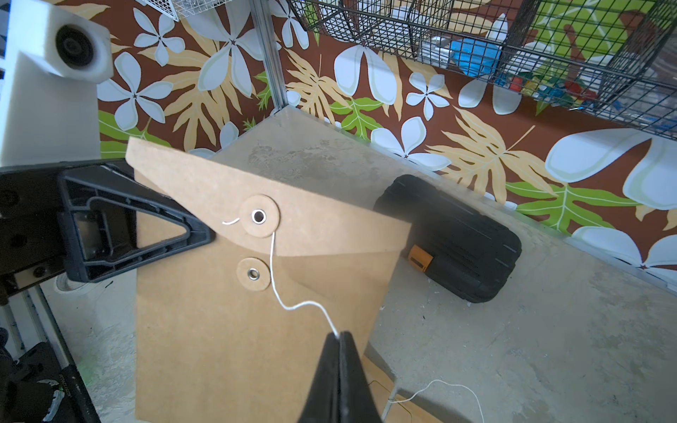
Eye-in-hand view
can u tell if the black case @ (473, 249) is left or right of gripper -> right
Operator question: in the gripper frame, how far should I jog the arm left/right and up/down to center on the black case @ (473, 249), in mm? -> right by 231 mm, down by 148 mm
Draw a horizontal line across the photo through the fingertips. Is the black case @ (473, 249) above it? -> yes
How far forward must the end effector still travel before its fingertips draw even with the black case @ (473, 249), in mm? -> approx. 276 mm
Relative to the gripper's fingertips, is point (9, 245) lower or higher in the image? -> higher
